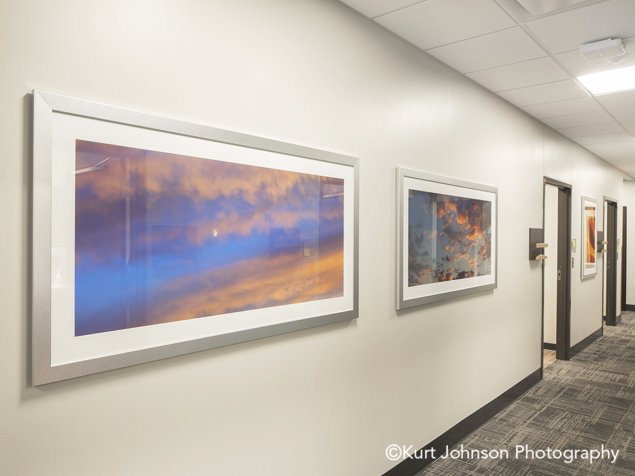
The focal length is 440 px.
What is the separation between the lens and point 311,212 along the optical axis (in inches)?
68.1

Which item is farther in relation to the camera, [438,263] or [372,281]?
[438,263]

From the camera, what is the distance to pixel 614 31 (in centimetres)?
219

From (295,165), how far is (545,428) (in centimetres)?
261

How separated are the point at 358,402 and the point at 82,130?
5.21 feet

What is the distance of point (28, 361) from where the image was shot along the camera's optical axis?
1.04 metres

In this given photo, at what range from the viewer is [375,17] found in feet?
6.66

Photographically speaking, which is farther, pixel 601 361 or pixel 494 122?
pixel 601 361

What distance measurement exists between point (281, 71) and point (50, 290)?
3.59 feet

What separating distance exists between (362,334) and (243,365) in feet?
2.32

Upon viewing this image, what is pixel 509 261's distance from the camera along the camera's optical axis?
341cm

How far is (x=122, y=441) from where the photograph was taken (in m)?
1.20

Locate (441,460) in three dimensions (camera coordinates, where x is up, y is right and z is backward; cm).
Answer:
(-129, 72, -255)

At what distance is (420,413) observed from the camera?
2453mm

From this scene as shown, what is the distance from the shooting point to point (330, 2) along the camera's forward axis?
185 cm

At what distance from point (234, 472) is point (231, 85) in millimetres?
1317

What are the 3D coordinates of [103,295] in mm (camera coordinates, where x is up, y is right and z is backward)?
(-155, -570, -1147)

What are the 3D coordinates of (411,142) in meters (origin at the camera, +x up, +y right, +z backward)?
(0.52, 0.51, -2.37)

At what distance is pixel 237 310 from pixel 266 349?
0.22m

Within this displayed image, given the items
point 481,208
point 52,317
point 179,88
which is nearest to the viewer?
point 52,317

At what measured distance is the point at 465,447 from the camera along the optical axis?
271 cm

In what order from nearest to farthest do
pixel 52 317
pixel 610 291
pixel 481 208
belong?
pixel 52 317
pixel 481 208
pixel 610 291

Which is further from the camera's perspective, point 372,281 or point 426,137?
point 426,137
